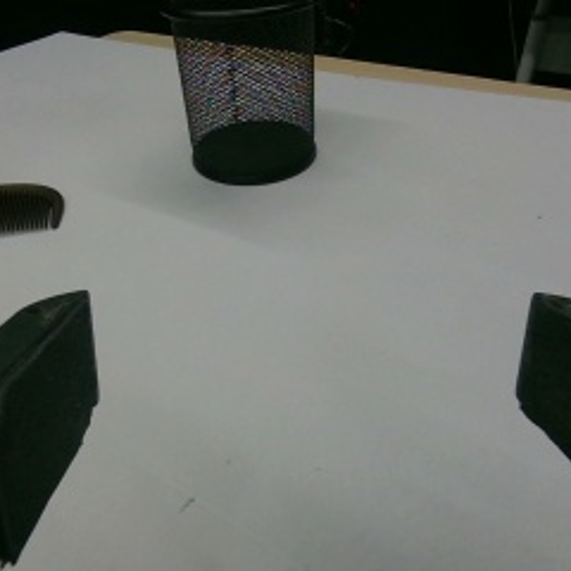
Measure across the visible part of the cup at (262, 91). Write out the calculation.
Actual span ≈ 7.5 cm
Endpoints: (183, 93), (311, 91)
Span in the image = √((311 − 183)² + (93 − 91)²) = 128 px
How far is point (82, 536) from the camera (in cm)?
16.1
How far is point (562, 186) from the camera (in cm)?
29.6
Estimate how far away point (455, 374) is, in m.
0.199
